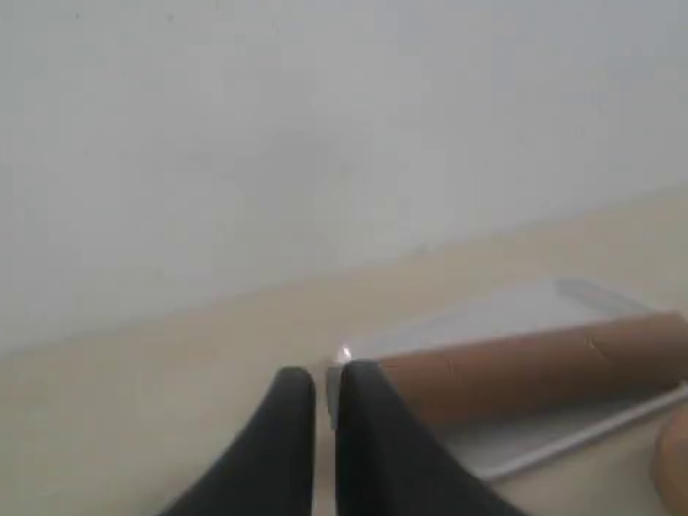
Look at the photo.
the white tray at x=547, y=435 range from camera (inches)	17.9
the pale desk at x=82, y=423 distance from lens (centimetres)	53.7
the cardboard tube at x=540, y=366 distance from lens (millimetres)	455
